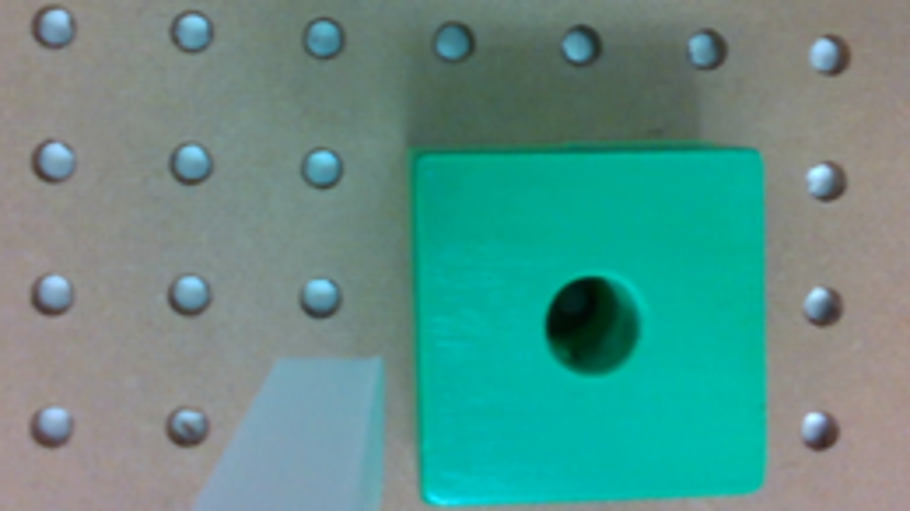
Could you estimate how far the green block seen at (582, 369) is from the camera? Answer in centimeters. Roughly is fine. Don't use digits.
nineteen centimetres
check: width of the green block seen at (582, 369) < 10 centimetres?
yep
